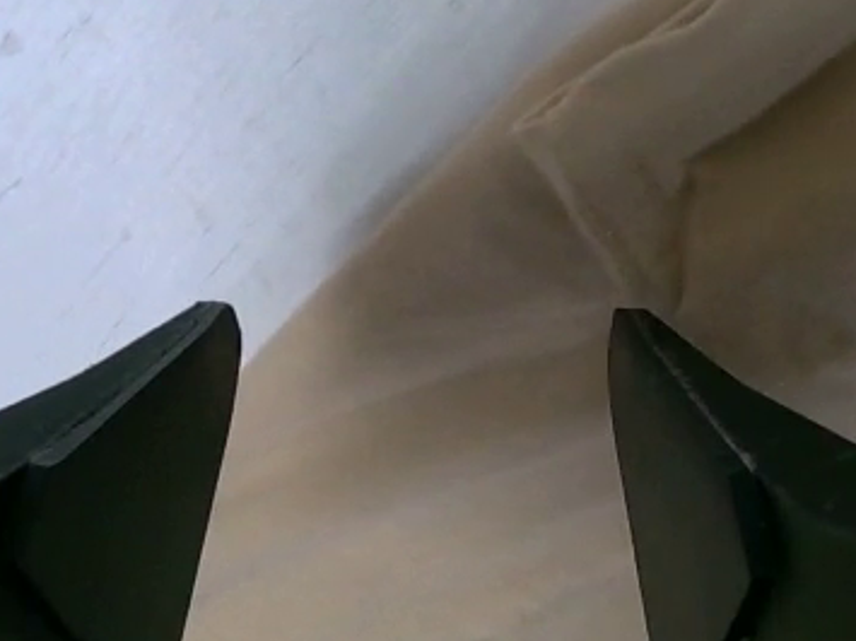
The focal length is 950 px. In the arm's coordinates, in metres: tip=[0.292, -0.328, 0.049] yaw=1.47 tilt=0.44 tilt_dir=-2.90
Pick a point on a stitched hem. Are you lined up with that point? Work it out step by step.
Stitched hem: pixel (628, 201)
Where the gripper would land: (443, 257)
Gap right in the image ≈ 0.032 m
Gap up in the image ≈ 0.016 m
Image right, in the arm's axes = (cos(yaw), sin(yaw)) = (cos(1.47), sin(1.47)) = (0.101, 0.995)
Image up, in the arm's axes = (-sin(yaw), cos(yaw)) = (-0.995, 0.101)
Move = gap right × image right + gap up × image up = 0.032 × (0.101, 0.995) + 0.016 × (-0.995, 0.101) = (-0.013, 0.033) m
Target = tip + move = (0.292, -0.328) + (-0.013, 0.033) = (0.279, -0.295) m
Distance to move = √((-0.013)² + 0.033²) = 0.035 m
Lined up (within 0.02 m)? 0.035 ≥ 0.02, so no
